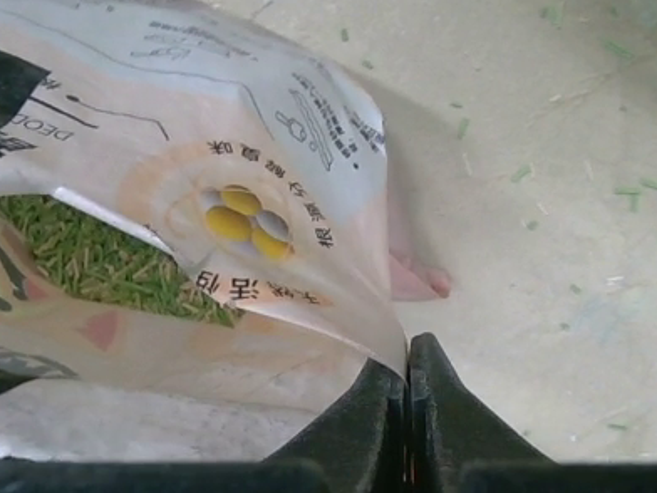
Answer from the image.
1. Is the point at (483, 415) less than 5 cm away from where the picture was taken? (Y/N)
N.
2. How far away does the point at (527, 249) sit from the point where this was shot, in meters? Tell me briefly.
The point at (527, 249) has a depth from the camera of 0.30 m.
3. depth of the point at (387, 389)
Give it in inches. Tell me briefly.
Relative to the camera, the point at (387, 389) sits at a depth of 4 in.
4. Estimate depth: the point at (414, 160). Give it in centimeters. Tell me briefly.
The point at (414, 160) sits 30 cm from the camera.
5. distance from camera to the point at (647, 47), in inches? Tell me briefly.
The point at (647, 47) lies at roughly 11 in from the camera.
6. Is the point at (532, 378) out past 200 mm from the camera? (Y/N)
Y.
